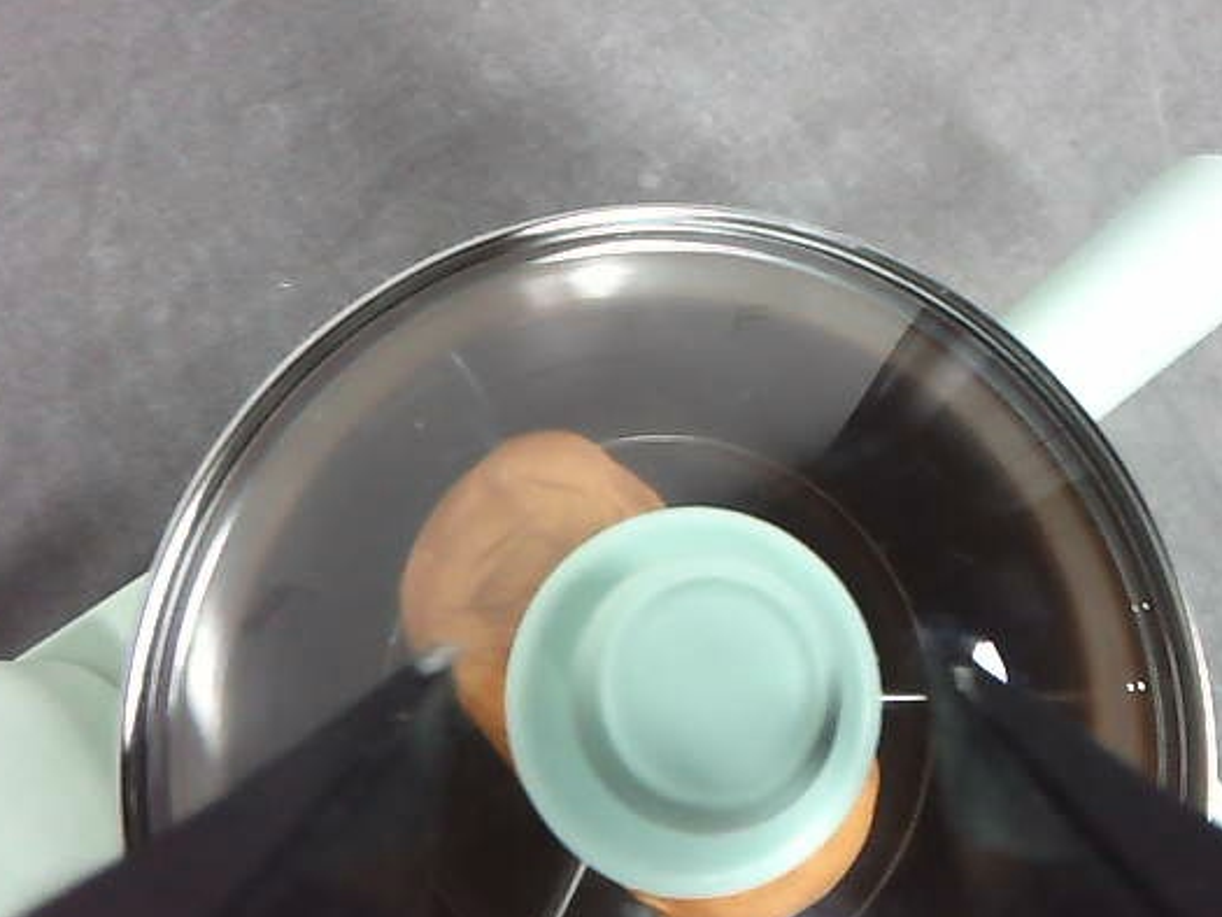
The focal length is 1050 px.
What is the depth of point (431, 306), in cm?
17.3
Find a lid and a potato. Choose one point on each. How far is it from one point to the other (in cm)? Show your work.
Lid: pixel (664, 608), depth ~ 11.9 cm
Potato: pixel (513, 566), depth ~ 16.7 cm
Gap across the image ~ 2.5 cm
Depth gap = 16.7 - 11.9 = 4.8 cm
Distance = sqrt(gap across the image**2 + depth gap**2) = sqrt(2.5**2 + 4.8**2) = 5.4 cm
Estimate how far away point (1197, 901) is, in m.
0.073
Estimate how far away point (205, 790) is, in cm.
15.7
